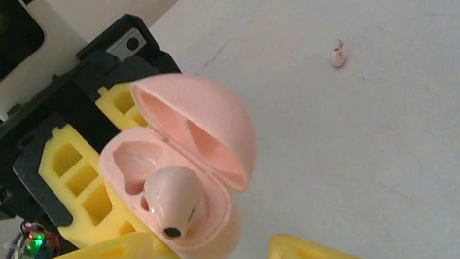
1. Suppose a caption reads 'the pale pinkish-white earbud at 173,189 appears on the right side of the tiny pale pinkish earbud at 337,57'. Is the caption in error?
yes
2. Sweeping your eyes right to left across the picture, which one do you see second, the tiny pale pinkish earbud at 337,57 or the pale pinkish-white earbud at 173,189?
the pale pinkish-white earbud
